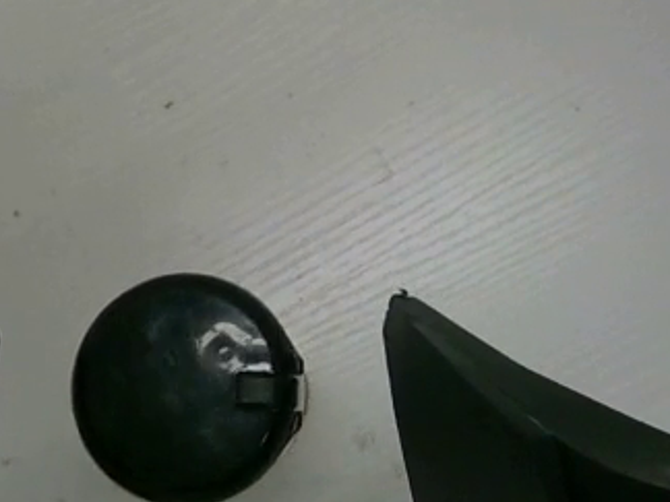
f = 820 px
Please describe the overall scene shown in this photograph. The photograph shows a pale, whitish surface with faint diagonal grain lines and a few small specks. A glossy, round, dark object with a small tab on its right side rests at the lower left. A dark, pointed shape, possibly part of the gripper, extends into view from the lower right.
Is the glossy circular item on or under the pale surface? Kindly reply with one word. On
What's the distance from my viewpoint to the spot at x=608, y=122? Estimated at 265 millimetres.
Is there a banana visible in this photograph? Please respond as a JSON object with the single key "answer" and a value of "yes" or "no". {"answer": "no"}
